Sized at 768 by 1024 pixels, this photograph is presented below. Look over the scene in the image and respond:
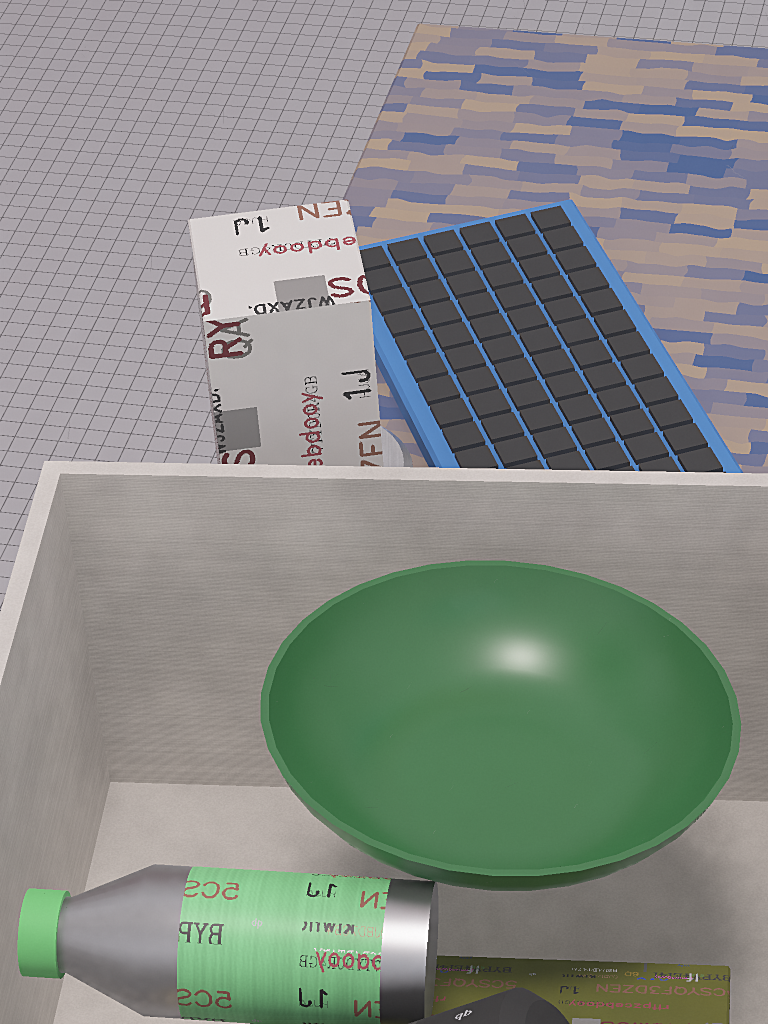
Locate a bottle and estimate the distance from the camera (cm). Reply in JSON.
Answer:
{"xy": [243, 944], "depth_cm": 105.6}

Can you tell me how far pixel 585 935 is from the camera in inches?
49.10

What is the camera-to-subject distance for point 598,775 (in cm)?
114.5

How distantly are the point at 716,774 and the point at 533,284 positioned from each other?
0.50m

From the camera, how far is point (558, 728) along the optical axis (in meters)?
1.17

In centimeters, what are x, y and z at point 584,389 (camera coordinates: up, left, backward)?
(5.8, -9.4, -149.2)

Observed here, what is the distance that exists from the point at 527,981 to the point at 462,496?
198 mm

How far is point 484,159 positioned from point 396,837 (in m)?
0.64

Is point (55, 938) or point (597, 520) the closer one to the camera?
point (55, 938)

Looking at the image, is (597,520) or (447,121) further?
(447,121)

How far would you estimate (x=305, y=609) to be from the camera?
1.25m

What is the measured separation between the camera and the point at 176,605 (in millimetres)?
1261

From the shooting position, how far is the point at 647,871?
1.27 meters

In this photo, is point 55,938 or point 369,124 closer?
point 55,938

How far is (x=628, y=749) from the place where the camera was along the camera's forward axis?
1.15m

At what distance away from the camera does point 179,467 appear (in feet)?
4.01

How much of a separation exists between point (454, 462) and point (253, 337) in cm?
24.6

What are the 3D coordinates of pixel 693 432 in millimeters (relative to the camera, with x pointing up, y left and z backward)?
(37, -143, -1462)
